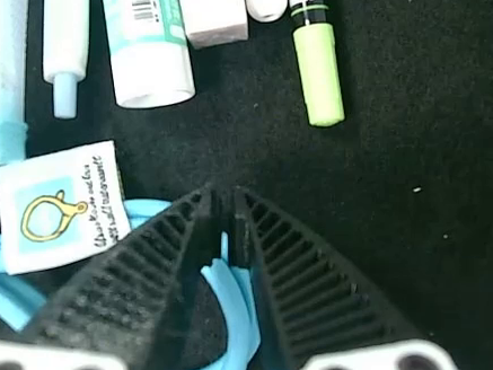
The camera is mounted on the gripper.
Q1. On which side should I place a label so it sits over the white tag seen at (63, 216), right or left?
A1. Left

Q2. If someone looks at this photo as it is, which side, left or right, should they search for the white tag seen at (63, 216)?
A2. Left

